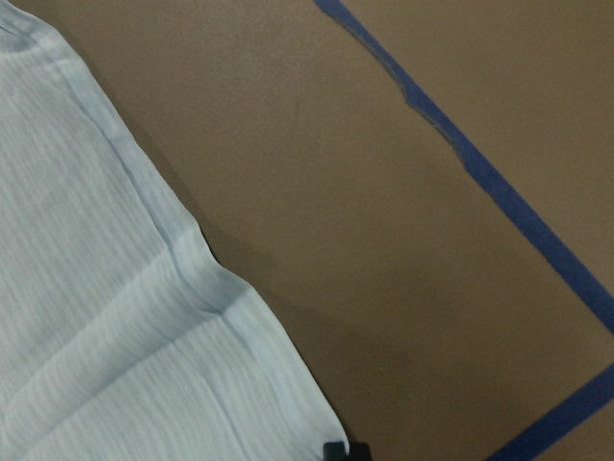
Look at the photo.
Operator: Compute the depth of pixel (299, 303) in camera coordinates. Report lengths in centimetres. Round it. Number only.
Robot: 20
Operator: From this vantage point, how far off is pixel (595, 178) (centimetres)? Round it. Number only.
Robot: 18
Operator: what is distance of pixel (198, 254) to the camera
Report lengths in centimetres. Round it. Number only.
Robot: 21
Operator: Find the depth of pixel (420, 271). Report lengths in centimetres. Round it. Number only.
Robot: 19
